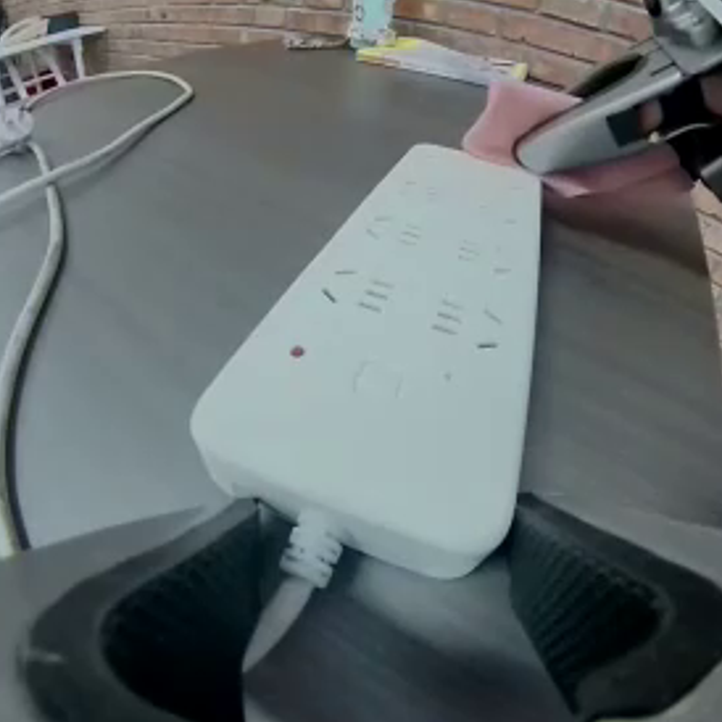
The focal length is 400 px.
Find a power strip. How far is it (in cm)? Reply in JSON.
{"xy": [370, 409], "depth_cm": 9.5}
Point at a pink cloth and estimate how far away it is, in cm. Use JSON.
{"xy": [517, 104], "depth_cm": 20.8}
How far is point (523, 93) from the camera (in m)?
0.204
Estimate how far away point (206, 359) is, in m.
0.143
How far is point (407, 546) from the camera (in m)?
0.096
